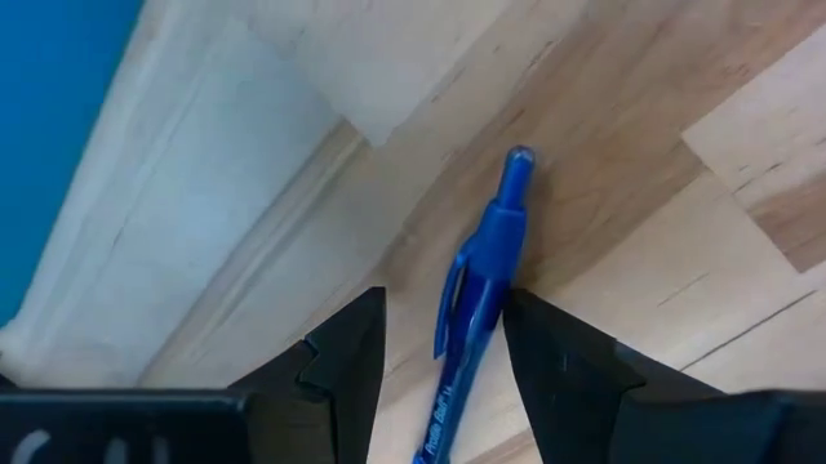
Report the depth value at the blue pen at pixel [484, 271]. 3.9 inches
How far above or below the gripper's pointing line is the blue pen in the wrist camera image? up: 0.5 inches
